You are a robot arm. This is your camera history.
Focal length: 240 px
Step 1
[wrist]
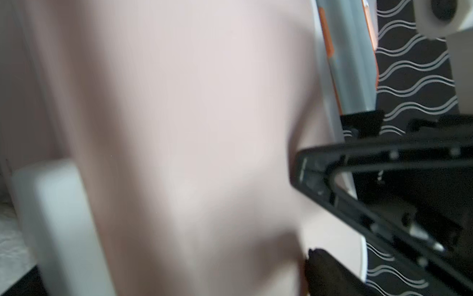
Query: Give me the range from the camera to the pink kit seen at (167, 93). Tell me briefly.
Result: It's 5.4 centimeters away.
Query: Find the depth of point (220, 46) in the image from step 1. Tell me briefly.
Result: 6.5 centimeters from the camera.
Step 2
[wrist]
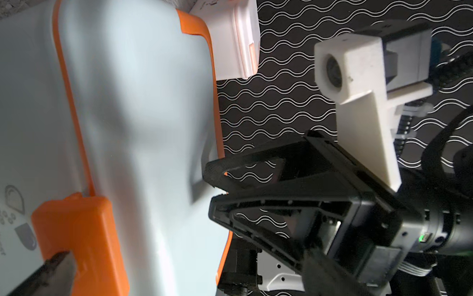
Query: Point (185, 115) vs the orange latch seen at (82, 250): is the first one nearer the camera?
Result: No.
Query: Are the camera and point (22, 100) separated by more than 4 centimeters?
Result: Yes.
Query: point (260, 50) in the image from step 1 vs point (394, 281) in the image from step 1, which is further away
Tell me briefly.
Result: point (394, 281) in the image from step 1
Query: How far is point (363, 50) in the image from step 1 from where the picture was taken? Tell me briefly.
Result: The depth is 26.6 centimeters.
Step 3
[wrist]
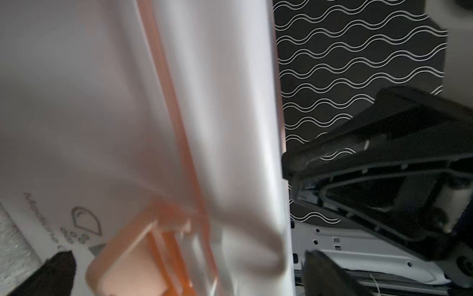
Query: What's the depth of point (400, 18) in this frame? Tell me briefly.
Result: I'd say 60.2 centimeters.
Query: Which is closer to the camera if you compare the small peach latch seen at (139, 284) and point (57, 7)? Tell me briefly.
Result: Point (57, 7) is nearer.
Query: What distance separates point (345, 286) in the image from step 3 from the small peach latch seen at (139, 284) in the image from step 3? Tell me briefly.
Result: That's roughly 6.9 centimeters.
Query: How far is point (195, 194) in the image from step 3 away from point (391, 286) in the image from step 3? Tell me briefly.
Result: That's roughly 43.1 centimeters.
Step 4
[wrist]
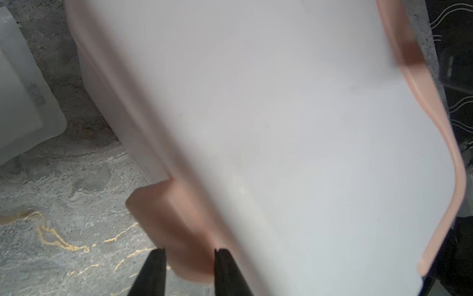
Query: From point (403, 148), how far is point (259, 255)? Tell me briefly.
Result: ~10.2 centimeters
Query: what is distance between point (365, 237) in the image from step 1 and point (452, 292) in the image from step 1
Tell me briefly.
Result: 3.6 centimeters
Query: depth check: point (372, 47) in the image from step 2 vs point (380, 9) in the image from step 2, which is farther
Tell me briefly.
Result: Farther: point (380, 9) in the image from step 2
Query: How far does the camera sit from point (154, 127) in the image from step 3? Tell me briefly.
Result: Close to 7.7 centimeters.
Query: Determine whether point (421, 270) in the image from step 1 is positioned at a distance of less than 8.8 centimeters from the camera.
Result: No.
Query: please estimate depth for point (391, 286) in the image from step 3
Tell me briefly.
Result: 41.3 centimeters.
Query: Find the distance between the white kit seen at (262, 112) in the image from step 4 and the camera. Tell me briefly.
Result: Approximately 9.3 centimeters.
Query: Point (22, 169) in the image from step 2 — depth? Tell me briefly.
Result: That's 11.5 centimeters.
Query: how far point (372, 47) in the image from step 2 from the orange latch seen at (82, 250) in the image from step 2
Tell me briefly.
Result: Straight line: 16.4 centimeters.
